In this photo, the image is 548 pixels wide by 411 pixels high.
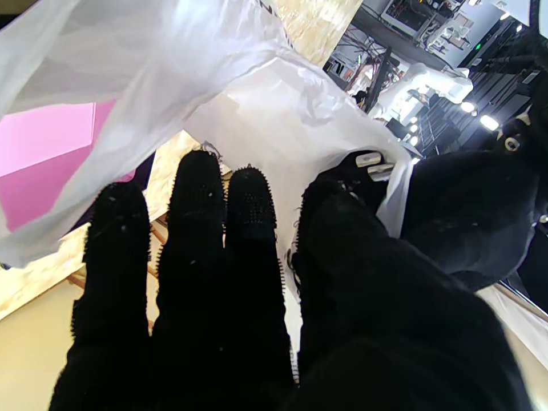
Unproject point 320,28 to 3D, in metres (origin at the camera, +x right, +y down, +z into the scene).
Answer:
(0.090, -0.345, 0.605)

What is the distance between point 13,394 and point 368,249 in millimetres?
455

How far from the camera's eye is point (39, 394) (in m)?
0.348

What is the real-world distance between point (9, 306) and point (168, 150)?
0.905 feet

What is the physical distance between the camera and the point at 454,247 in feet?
0.463

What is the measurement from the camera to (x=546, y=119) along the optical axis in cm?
15.0

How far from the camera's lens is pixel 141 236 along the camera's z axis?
93 millimetres

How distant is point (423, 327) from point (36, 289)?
484 mm

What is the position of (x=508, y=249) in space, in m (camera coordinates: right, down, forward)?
(0.114, 0.021, 0.153)

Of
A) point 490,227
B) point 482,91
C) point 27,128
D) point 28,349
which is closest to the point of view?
point 490,227

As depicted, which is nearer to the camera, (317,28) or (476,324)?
(476,324)

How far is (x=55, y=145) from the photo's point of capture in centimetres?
26.1

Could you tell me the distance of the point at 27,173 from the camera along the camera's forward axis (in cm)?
24.7

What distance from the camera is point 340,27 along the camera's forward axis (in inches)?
27.70

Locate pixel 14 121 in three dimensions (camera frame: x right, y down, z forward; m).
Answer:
(-0.186, -0.060, 0.217)

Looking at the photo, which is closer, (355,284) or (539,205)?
(355,284)

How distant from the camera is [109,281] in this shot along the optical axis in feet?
0.282

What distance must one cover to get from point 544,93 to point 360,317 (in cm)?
16.0

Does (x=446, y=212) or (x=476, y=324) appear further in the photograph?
(x=446, y=212)

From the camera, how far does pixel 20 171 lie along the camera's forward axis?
243 mm

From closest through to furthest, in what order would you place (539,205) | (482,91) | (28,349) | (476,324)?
(476,324) → (539,205) → (28,349) → (482,91)
